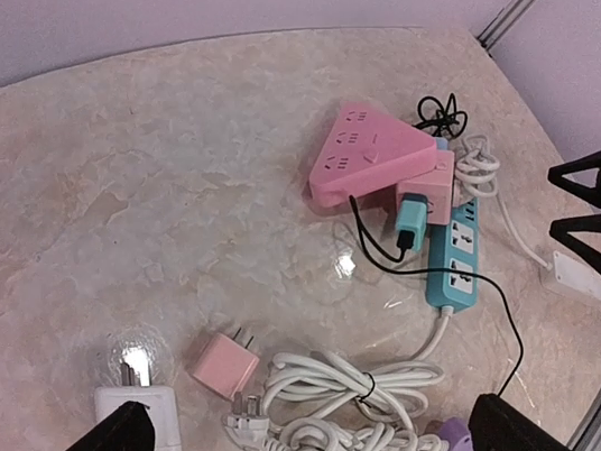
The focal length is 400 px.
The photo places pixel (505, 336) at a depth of 43 cm.
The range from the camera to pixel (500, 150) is 59 cm.
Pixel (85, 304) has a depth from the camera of 30 cm.
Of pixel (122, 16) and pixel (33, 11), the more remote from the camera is pixel (122, 16).
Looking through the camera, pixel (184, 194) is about 37 cm away.
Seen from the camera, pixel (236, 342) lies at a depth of 33 cm.
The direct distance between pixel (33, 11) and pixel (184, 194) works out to 25 cm.
